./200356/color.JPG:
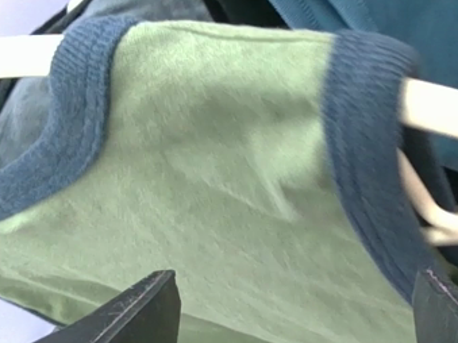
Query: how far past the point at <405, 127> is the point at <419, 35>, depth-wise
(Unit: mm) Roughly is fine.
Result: 237 mm
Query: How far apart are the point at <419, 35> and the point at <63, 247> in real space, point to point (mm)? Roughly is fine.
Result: 255 mm
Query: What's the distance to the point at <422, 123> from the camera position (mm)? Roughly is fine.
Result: 125 mm
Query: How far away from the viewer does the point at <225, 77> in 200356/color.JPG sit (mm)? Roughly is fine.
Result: 141 mm
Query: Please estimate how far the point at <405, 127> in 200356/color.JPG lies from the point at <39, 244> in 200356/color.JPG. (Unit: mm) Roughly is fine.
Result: 174 mm
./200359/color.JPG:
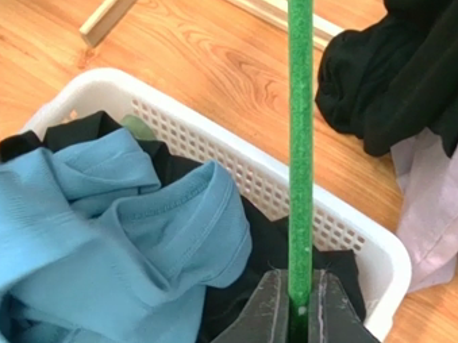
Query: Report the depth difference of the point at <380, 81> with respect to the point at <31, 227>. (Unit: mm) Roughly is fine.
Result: 233 mm
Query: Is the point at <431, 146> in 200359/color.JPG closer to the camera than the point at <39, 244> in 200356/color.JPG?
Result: no
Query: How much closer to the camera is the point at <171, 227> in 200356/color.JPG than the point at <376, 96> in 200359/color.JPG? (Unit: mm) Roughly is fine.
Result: 353 mm
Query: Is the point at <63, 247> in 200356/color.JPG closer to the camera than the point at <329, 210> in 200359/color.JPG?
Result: yes
